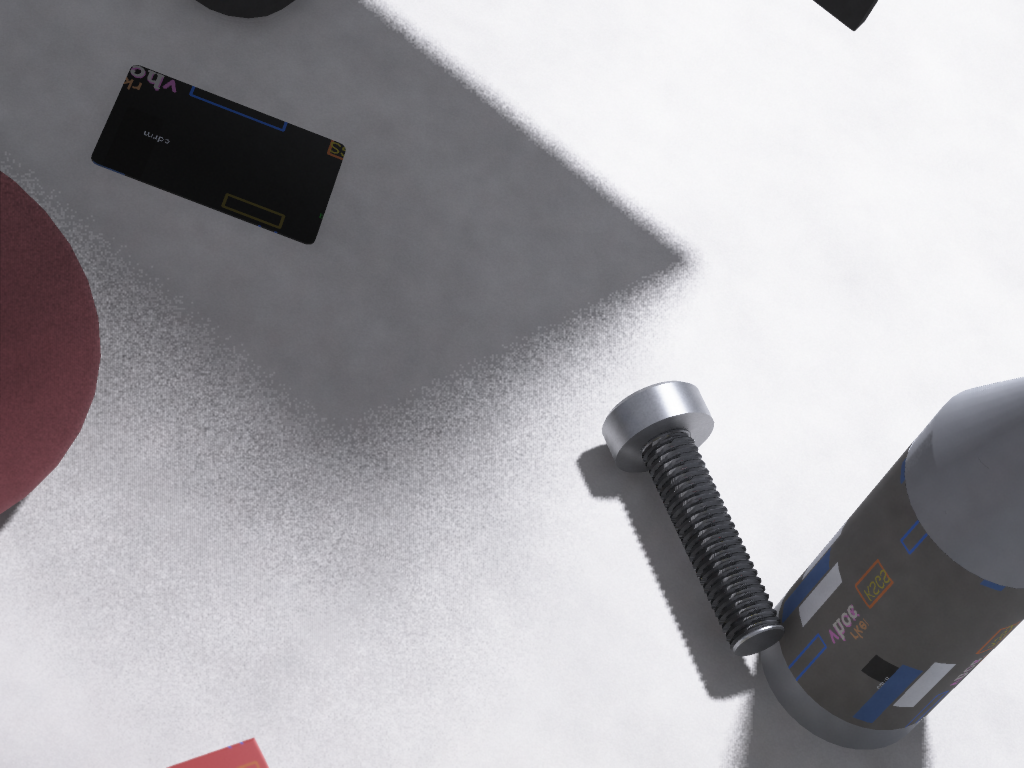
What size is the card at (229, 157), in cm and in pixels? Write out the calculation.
Actual size: about 8.6 cm
Opposite edges: (111, 112), (329, 196)
Apparent size = sqrt((329 - 111)^2 + (196 - 112)^2) = 234 px
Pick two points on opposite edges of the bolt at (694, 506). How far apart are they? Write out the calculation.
Actual size: about 10.0 cm
Opposite edges: (640, 389), (762, 650)
Apparent size = sqrt((762 - 640)^2 + (650 - 389)^2) = 288 px
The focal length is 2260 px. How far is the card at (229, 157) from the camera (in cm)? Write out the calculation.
Distance from the camera = focal length * actual size / apparent size = 2260 * 8.6 / 234 = 83.1 cm
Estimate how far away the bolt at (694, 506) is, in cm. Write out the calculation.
Distance from the camera = focal length * actual size / apparent size = 2260 * 10.0 / 288 = 78.5 cm
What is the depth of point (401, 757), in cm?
71.6
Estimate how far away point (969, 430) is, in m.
0.683
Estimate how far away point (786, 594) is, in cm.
78.5
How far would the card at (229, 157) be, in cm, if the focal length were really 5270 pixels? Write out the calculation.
Distance from the camera = focal length * actual size / apparent size = 5270 * 8.6 / 234 = 193.7 cm
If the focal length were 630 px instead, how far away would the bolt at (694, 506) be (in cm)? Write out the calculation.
Distance from the camera = focal length * actual size / apparent size = 630 * 10.0 / 288 = 21.9 cm
